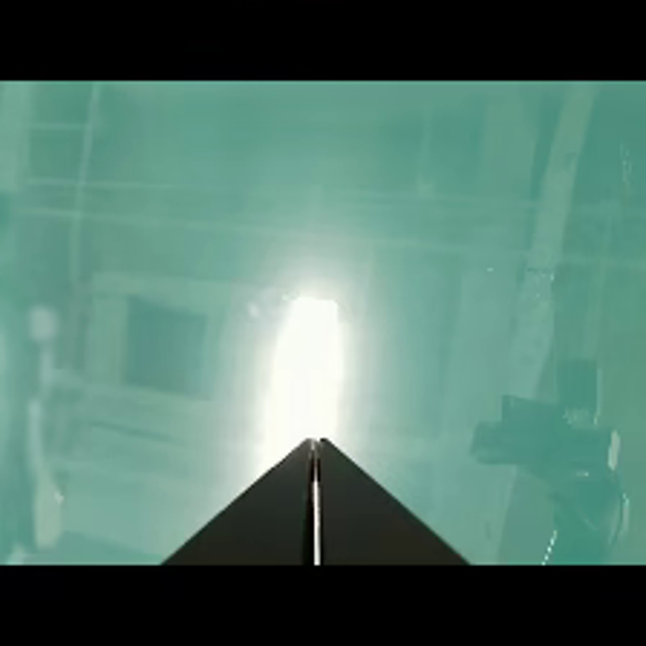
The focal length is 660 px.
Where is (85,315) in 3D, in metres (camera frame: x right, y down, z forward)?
(-0.138, -0.030, 0.466)

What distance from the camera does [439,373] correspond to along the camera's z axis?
0.387 meters

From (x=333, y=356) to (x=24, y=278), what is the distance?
0.787 ft

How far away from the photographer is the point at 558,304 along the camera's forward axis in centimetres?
36.3

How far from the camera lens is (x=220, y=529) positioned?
4.58 inches

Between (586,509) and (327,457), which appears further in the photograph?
(586,509)

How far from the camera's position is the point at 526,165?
37.0 cm

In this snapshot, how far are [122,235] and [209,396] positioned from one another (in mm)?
130

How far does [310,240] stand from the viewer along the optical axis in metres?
0.413

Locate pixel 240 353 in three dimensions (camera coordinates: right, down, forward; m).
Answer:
(-0.026, -0.004, 0.427)

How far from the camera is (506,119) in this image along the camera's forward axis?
375 mm

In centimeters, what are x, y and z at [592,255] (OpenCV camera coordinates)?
(16.8, -5.6, 35.6)

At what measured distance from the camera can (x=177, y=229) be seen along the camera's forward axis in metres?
0.445

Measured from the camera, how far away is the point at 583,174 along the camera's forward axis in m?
0.360

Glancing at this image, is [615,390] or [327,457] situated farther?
[615,390]

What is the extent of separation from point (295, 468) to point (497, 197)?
0.928 feet

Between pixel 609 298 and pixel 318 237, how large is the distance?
16.8 centimetres

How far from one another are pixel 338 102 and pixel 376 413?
0.638 ft

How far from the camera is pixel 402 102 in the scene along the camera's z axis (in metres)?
0.397

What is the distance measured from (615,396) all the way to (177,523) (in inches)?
10.97
